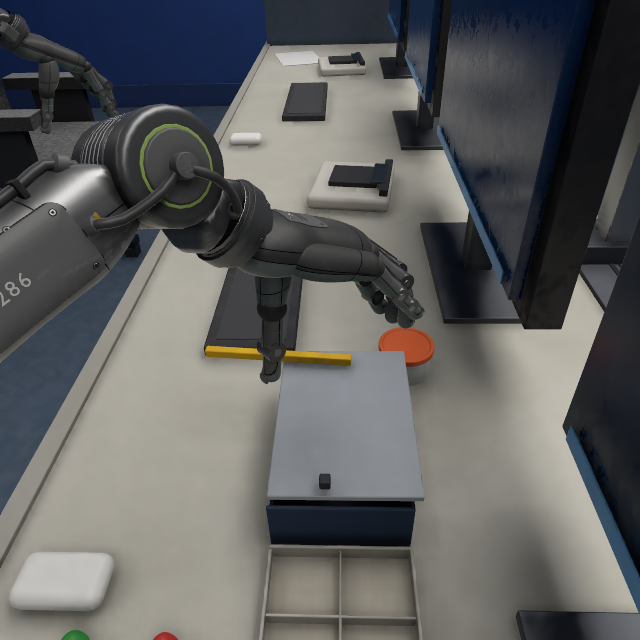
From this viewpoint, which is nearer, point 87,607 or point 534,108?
point 87,607

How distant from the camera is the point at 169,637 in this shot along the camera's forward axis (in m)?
0.52

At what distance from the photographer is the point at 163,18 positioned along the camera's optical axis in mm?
4252

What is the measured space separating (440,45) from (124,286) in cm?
168.6

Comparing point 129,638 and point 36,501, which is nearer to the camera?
point 129,638

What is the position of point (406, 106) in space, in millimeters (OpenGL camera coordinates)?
(317, 783, -1974)

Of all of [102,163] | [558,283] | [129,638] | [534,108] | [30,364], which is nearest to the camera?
[102,163]

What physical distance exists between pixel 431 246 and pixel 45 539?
2.810 ft

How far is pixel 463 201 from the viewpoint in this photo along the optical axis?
133.2 centimetres

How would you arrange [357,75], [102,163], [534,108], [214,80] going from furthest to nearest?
[214,80] → [357,75] → [534,108] → [102,163]

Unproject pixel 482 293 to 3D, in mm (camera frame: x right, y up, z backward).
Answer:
(300, 49, -994)

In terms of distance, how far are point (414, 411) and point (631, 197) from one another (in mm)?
611

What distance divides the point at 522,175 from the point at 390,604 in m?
0.52

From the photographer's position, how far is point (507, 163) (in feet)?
2.38

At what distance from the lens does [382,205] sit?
1.27 metres

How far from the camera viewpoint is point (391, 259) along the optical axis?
1.559 ft

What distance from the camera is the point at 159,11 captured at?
13.856 feet

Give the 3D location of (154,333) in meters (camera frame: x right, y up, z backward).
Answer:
(-0.290, -0.024, -0.944)

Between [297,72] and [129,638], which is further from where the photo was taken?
[297,72]

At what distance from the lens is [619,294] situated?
43.4 centimetres

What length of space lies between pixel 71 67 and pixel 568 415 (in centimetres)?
102.6

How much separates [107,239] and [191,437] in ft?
1.65

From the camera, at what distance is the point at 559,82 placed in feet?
1.82
